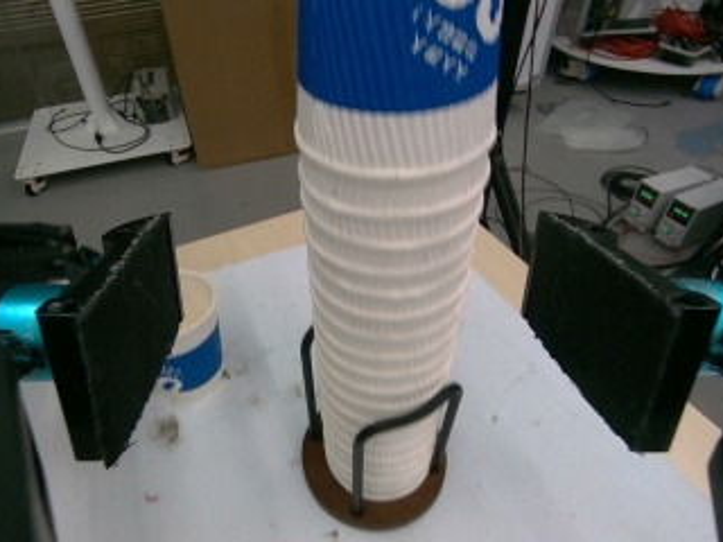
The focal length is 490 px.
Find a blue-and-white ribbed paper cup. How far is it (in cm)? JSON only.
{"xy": [398, 57], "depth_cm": 14.4}
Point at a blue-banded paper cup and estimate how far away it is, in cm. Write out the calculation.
Position in the image: (188, 378)
Edges: (185, 398), (209, 281)
Apparent span = √((209 - 185)² + (398 - 281)²) = 119 px
True span ≈ 10.2 cm
Depth = focal length · true span / apparent span = 490 · 10.2 / 119 = 42.0 cm
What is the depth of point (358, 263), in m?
0.196
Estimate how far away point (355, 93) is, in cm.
15.4
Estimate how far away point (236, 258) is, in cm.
57.8
